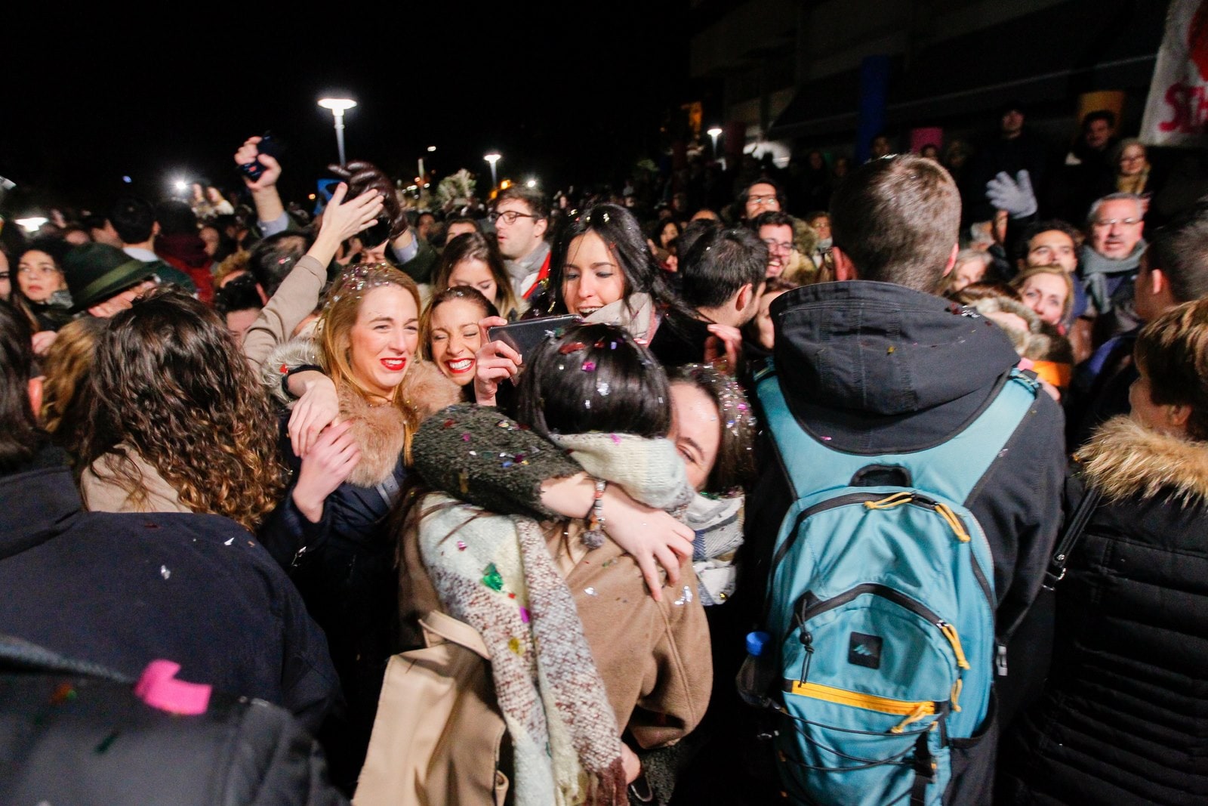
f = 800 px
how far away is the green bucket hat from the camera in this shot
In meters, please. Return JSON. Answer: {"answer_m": 2.0}
